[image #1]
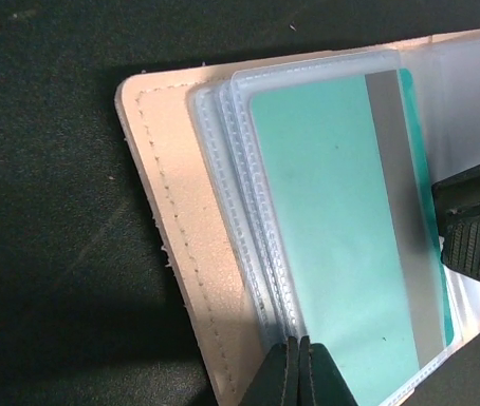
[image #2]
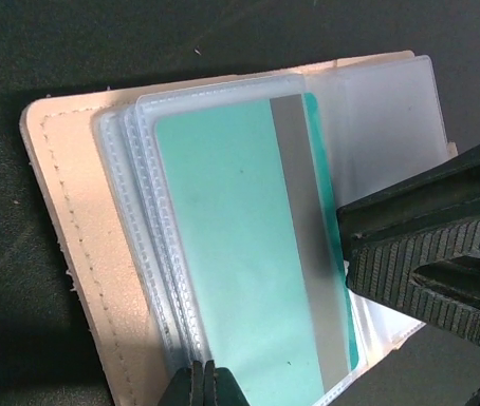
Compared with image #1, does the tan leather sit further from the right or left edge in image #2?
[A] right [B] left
[A]
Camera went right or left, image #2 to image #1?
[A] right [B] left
[B]
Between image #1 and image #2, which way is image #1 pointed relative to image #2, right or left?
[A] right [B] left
[B]
